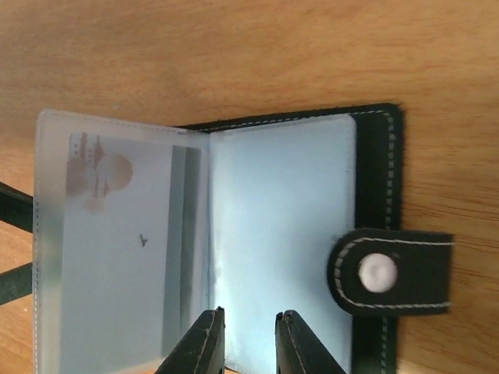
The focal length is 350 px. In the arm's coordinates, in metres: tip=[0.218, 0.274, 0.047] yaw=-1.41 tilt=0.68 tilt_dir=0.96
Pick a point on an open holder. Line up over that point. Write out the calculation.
Open holder: pixel (370, 162)
Where the gripper would land: (290, 304)
Error right in the picture ≈ 0.026 m
Error up in the picture ≈ 0.048 m
Picture right, in the arm's axes = (cos(yaw), sin(yaw)) = (cos(-1.41), sin(-1.41)) = (0.160, -0.987)
Picture up, in the arm's axes = (-sin(yaw), cos(yaw)) = (0.987, 0.160)
Move = error right × picture right + error up × picture up = 0.026 × (0.160, -0.987) + 0.048 × (0.987, 0.160) = (0.052, -0.018) m
Goal = tip + move = (0.218, 0.274) + (0.052, -0.018) = (0.270, 0.256) m
Length of the move = √(0.052² + (-0.018)²) = 0.055 m
Lined up before the move (within 0.02 m)? 0.055 ≥ 0.02, so no
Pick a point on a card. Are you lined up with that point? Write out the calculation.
Card: pixel (114, 262)
Where the gripper would land: (290, 304)
Error right in the picture ≈ -0.047 m
Error up in the picture ≈ 0.016 m
Picture right, in the arm's axes = (cos(yaw), sin(yaw)) = (cos(-1.41), sin(-1.41)) = (0.160, -0.987)
Picture up, in the arm's axes = (-sin(yaw), cos(yaw)) = (0.987, 0.160)
Move = error right × picture right + error up × picture up = -0.047 × (0.160, -0.987) + 0.016 × (0.987, 0.160) = (0.008, 0.049) m
Goal = tip + move = (0.218, 0.274) + (0.008, 0.049) = (0.226, 0.323) m
Length of the move = √(0.008² + 0.049²) = 0.050 m
Lined up (within 0.02 m)? 0.050 ≥ 0.02, so no
